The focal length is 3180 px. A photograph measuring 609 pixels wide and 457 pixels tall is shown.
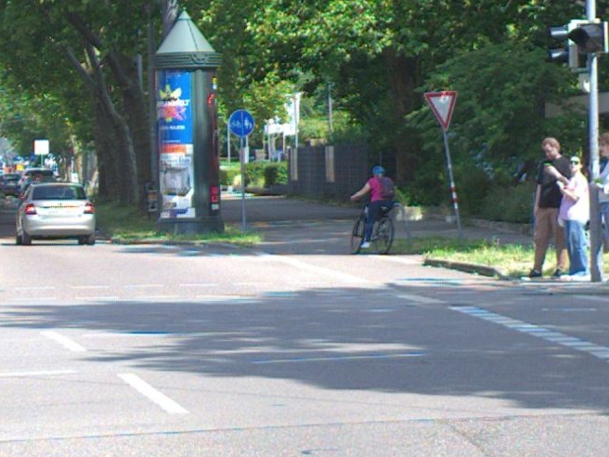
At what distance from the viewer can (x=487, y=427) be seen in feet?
61.7

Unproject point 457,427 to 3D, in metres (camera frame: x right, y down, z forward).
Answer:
(0.89, 1.16, 18.59)

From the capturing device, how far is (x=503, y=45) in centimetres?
7828

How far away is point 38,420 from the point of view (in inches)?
759

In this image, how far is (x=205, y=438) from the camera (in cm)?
1808

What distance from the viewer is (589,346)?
996 inches

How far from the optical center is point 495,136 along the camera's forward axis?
69377 mm

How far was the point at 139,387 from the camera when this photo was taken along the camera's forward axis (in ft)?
69.9

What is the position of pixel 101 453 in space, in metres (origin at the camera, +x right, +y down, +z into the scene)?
(-1.10, 1.21, 17.17)

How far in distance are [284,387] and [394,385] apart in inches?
32.0

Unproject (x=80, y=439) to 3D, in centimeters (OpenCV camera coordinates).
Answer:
(-128, 119, 1807)

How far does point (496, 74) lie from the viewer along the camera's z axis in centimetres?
6984

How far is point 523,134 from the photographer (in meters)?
68.6
